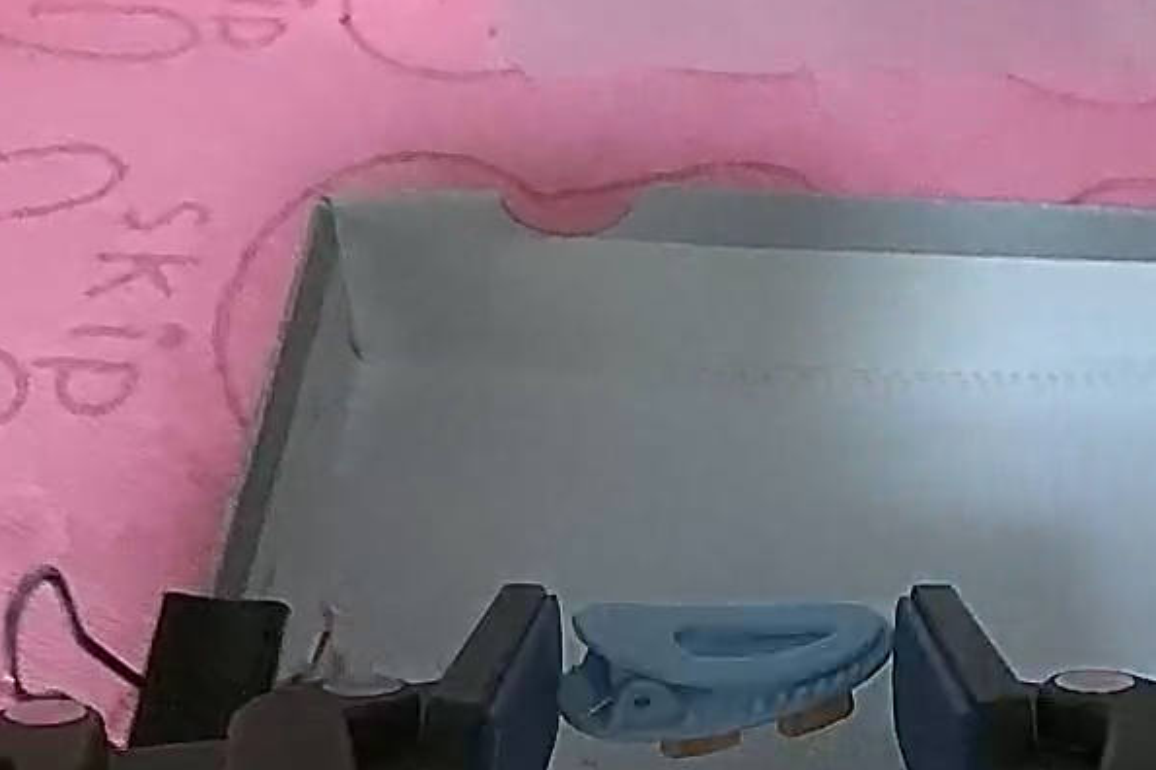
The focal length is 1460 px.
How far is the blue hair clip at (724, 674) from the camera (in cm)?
16.1
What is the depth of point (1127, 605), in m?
0.20
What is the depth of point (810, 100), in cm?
30.2
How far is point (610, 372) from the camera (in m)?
0.23
